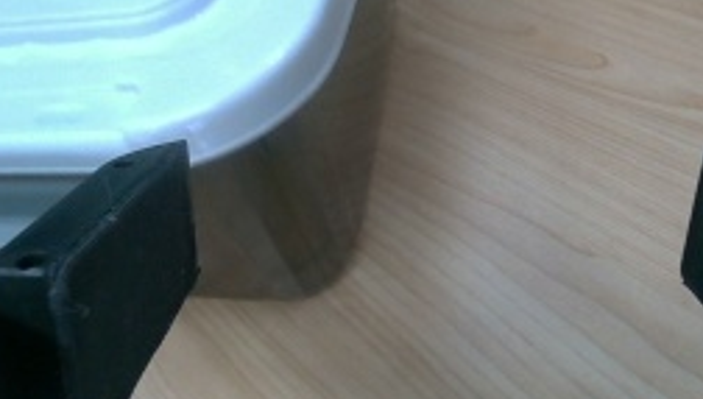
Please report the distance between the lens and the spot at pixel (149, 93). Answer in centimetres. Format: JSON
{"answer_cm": 14.1}

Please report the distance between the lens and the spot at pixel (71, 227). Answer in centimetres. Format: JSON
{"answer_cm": 7.1}

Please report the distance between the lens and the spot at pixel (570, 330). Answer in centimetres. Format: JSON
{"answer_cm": 21.6}

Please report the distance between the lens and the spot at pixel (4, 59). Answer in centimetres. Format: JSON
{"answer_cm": 16.3}

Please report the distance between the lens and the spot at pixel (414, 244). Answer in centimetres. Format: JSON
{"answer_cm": 24.9}

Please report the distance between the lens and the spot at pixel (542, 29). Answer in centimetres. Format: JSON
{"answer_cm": 30.3}

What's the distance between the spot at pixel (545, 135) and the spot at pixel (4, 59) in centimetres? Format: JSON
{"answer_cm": 20.7}

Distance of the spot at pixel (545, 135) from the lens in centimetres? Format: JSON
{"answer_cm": 26.5}

